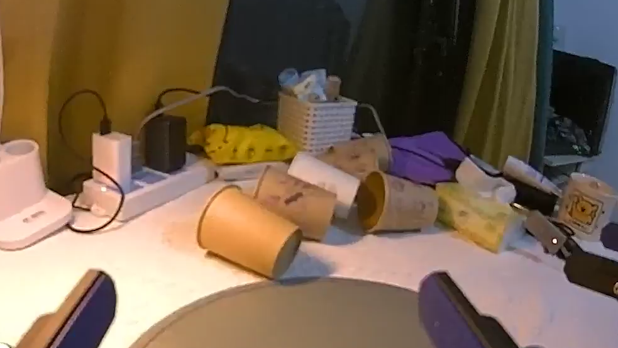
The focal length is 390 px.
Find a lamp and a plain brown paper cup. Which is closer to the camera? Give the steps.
Lamp: pixel (16, 207), depth ≈ 34.3 cm
Plain brown paper cup: pixel (390, 204), depth ≈ 40.4 cm
Depths: 34.3 < 40.4
Closer to the camera: lamp
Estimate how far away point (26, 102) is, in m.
0.35
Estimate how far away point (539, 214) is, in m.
0.38
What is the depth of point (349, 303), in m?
0.31
